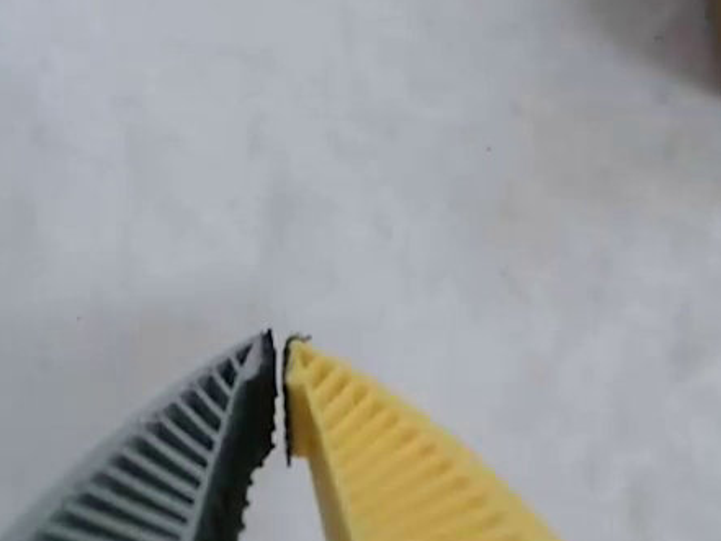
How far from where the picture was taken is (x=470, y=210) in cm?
17.1

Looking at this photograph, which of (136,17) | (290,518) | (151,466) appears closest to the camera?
(151,466)

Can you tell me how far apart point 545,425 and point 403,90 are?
0.277 ft

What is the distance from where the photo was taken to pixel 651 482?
15.3cm

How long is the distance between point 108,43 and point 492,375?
0.128 metres

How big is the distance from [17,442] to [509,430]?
0.105m

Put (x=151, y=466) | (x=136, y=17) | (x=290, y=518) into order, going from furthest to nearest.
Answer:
(x=136, y=17) > (x=290, y=518) > (x=151, y=466)

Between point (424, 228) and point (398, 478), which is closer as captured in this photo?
point (398, 478)

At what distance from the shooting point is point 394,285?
0.166m

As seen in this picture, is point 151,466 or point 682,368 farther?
point 682,368

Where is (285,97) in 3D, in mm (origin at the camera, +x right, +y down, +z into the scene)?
(-19, -43, 182)

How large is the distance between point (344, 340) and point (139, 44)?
0.312 feet

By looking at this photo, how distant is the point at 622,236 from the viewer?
0.168 m

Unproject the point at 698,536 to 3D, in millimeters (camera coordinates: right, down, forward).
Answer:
(65, 51, 149)

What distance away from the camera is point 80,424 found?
0.160 meters

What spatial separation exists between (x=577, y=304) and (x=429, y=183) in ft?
0.140

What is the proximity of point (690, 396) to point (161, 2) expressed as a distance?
0.521 feet

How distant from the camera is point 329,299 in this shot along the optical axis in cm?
16.6

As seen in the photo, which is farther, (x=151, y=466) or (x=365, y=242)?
(x=365, y=242)

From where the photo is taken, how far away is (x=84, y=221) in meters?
0.174

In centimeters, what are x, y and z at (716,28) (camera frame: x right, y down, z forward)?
(8.5, -5.8, 17.8)

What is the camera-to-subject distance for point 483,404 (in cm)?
15.8

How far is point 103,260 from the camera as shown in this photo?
171 millimetres
